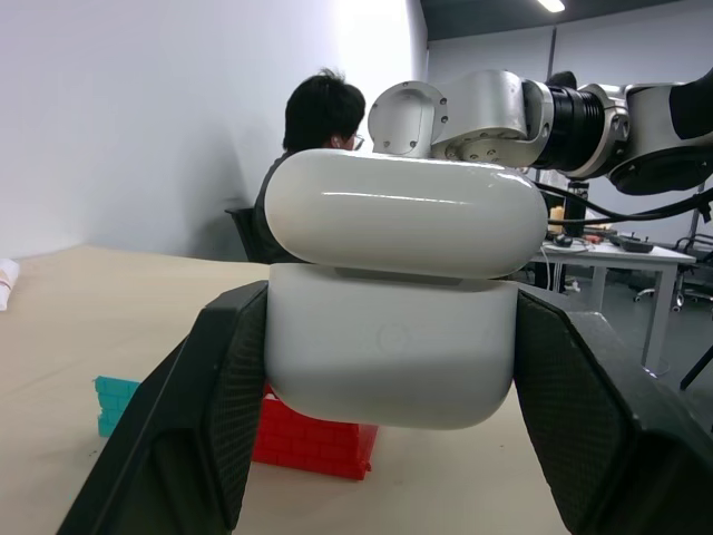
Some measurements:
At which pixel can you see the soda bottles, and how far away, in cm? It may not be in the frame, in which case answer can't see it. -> can't see it
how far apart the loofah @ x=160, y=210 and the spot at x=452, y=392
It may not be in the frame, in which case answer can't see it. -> can't see it
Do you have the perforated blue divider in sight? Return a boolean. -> False
